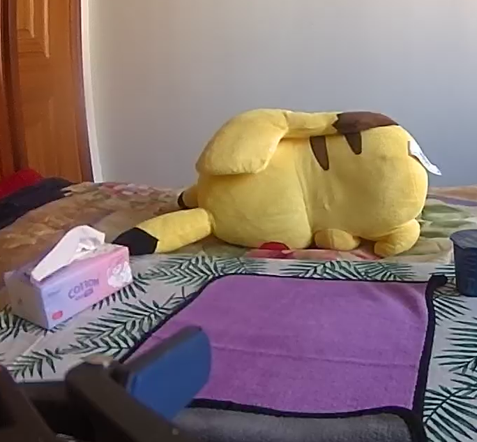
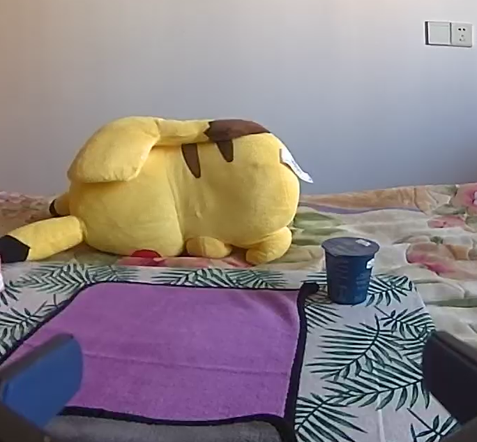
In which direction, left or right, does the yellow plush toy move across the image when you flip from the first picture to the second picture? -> Left.
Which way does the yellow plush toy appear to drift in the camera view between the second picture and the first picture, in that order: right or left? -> Right.
